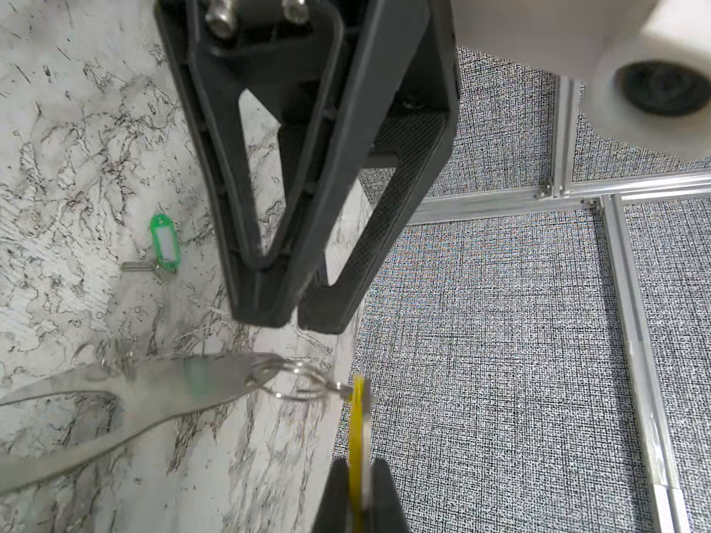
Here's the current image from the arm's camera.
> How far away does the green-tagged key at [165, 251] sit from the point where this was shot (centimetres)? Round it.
It's 34 centimetres away.
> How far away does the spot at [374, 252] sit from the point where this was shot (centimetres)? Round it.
It's 12 centimetres away.
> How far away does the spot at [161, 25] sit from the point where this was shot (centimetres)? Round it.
It's 9 centimetres away.
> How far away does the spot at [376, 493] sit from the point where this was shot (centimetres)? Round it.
It's 8 centimetres away.
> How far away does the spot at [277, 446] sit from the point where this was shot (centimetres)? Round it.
It's 48 centimetres away.
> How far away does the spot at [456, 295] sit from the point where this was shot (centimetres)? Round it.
It's 74 centimetres away.
